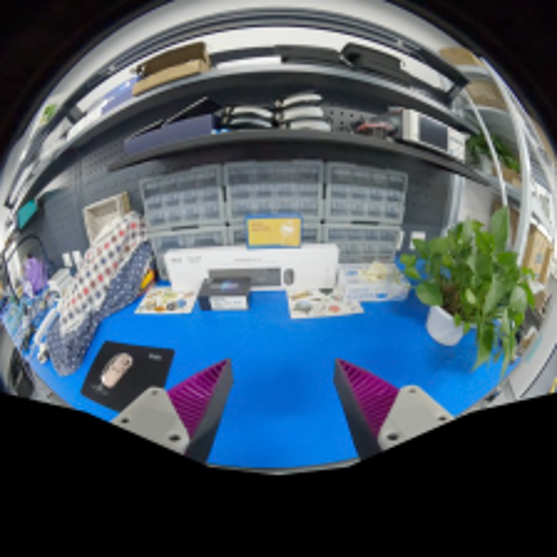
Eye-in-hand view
nearer the camera, the spot at pixel x=177, y=269 or the spot at pixel x=207, y=128:
the spot at pixel x=207, y=128
camera depth of the spot at pixel x=404, y=200:
606 millimetres
range the spot at pixel x=322, y=200 to the spot at pixel x=177, y=269:
496 millimetres
distance from camera to the spot at pixel x=120, y=409:
299 millimetres
range to the spot at pixel x=322, y=200:
608 millimetres
the spot at pixel x=267, y=202 range from camera:
614 millimetres
the spot at pixel x=326, y=155 distance from viewpoint:
671 millimetres
